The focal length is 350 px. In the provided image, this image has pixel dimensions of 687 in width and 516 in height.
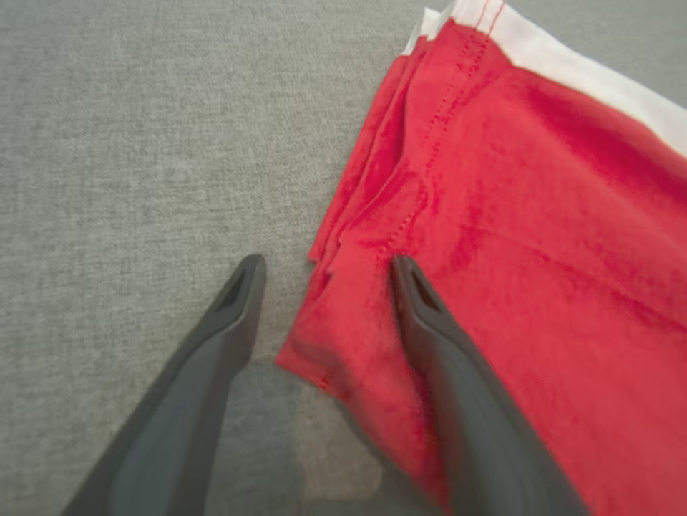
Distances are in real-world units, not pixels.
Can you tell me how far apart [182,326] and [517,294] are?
90mm

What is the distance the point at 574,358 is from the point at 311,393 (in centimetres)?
7.0

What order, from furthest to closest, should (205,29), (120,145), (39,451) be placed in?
(205,29)
(120,145)
(39,451)

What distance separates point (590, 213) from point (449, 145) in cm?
4.7

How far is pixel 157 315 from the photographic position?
8.5 centimetres

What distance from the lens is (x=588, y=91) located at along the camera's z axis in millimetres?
121

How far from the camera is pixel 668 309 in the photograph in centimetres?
10.5

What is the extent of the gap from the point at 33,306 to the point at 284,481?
0.074m

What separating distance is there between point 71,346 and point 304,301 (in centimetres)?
5.7

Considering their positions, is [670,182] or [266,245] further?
[670,182]

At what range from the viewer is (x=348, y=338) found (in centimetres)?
8.5

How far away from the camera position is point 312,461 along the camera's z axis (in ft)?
0.267

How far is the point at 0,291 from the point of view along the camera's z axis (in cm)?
7.9

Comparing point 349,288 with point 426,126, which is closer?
point 349,288

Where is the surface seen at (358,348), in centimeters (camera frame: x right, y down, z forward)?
(0.3, 2.2, 8.5)

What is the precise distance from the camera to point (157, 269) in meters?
0.089

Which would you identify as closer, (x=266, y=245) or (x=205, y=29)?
(x=266, y=245)

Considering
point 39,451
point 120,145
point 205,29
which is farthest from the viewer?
point 205,29

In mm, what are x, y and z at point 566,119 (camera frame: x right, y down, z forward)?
(76, -47, 121)

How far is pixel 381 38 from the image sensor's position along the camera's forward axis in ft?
0.477

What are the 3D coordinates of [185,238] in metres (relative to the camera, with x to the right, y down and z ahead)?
(-0.043, -0.005, 0.094)

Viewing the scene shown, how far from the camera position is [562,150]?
11.8cm

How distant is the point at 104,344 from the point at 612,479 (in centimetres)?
12.5
